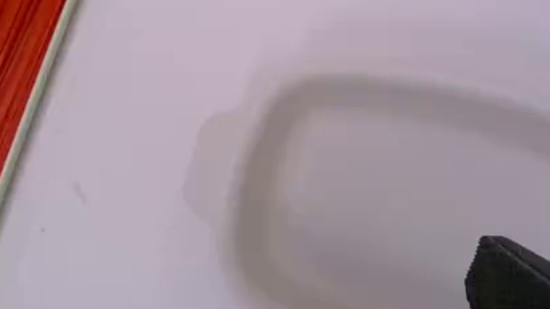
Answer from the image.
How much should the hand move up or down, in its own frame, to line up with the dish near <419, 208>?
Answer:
12.0 cm down
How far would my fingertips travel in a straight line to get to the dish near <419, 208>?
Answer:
approximately 22.9 cm
